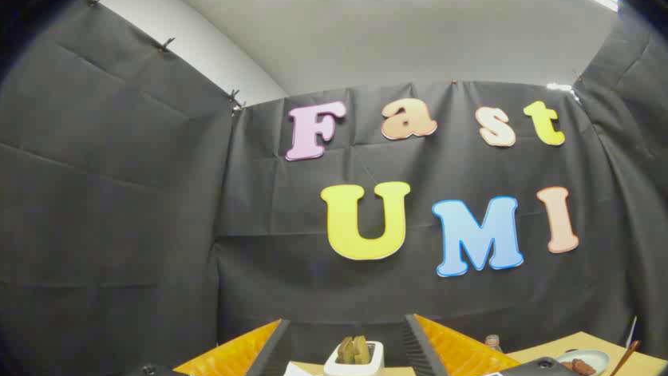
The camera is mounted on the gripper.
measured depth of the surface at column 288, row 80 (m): 3.43
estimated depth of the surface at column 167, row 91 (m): 0.96
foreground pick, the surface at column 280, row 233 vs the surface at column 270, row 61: surface at column 280, row 233
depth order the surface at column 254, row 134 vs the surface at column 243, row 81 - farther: surface at column 243, row 81
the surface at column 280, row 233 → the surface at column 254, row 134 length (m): 0.68
